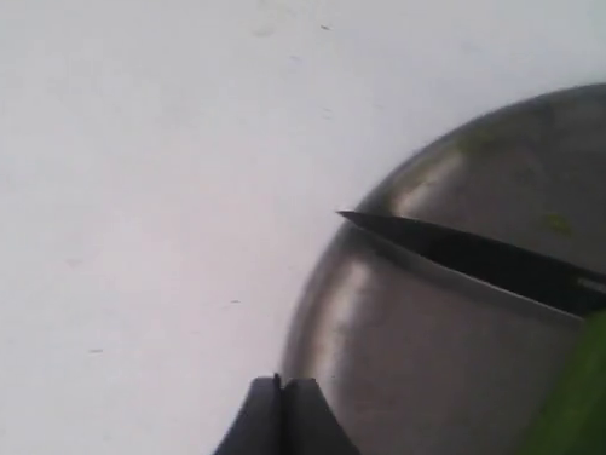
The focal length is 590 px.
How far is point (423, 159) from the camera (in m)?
0.242
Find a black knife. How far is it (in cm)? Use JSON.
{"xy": [560, 284], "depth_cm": 20.8}
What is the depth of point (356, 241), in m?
0.235
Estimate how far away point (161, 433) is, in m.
0.223
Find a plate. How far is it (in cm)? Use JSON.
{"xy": [434, 369], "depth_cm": 20.9}
